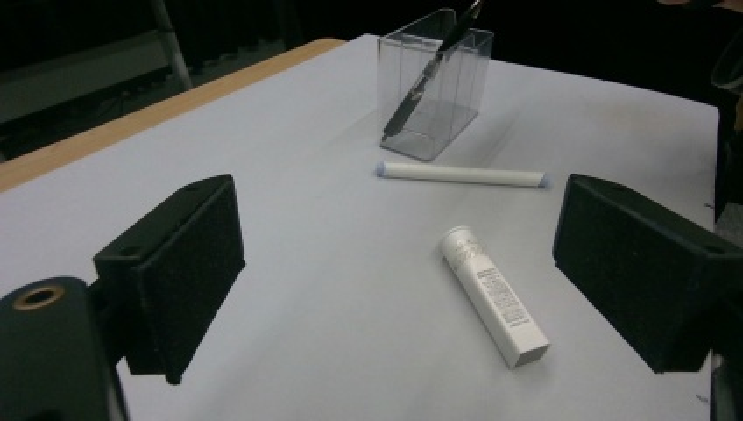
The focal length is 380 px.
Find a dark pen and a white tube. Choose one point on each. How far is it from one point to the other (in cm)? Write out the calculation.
Dark pen: at (393, 127), depth ≈ 35.5 cm
White tube: at (523, 342), depth ≈ 19.5 cm
Gap across the image ≈ 15.7 cm
Depth gap = 35.5 - 19.5 = 16.0 cm
Distance = sqrt(gap across the image^2 + depth gap^2) = sqrt(15.7^2 + 16.0^2) = 22.4 cm
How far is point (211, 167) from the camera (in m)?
0.357
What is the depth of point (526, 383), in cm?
19.7
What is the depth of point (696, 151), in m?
0.359
